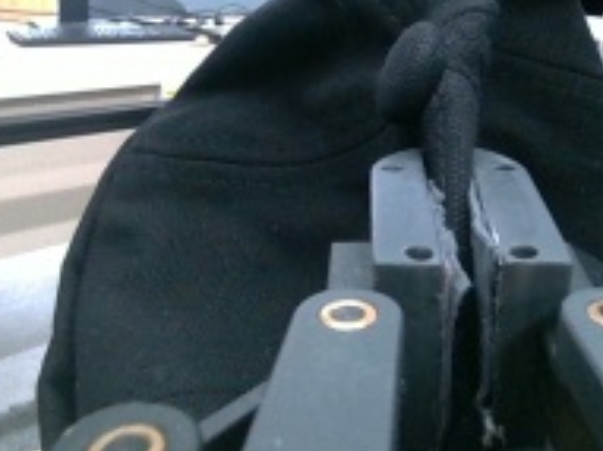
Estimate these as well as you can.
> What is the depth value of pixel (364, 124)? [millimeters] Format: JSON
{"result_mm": 160}
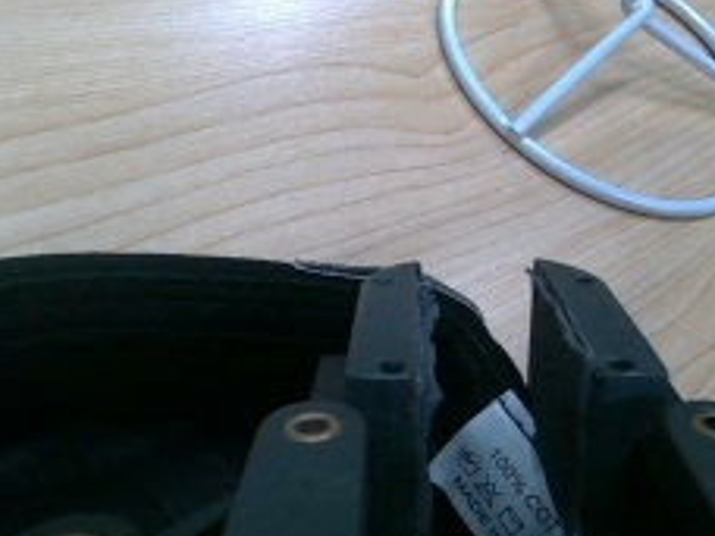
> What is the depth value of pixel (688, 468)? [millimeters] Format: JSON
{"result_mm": 60}
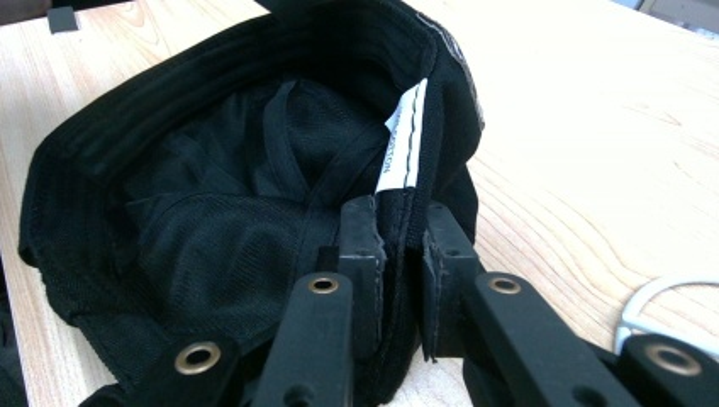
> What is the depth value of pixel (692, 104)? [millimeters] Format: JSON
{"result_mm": 295}
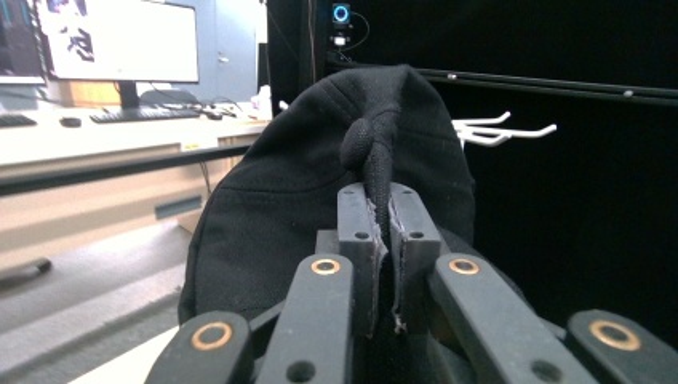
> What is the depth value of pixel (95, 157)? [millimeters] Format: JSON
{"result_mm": 1193}
